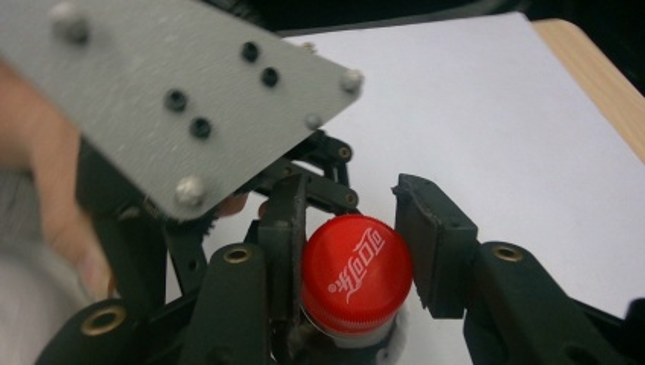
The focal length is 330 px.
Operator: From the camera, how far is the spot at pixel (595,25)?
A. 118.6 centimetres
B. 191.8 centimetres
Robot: A.
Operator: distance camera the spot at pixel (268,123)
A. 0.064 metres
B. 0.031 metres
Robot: A.
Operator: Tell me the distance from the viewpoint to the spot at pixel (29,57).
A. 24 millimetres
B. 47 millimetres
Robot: B.
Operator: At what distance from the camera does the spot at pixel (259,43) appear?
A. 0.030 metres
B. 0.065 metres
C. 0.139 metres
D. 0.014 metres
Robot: B.
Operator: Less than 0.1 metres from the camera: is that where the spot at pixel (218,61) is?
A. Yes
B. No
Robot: A.
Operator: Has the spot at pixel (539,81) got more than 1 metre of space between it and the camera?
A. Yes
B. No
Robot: B.
